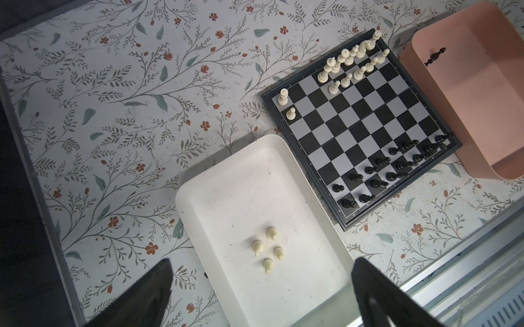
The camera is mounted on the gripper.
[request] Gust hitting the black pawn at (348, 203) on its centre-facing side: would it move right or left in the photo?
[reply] Right.
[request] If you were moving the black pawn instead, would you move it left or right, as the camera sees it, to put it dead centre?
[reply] Left.
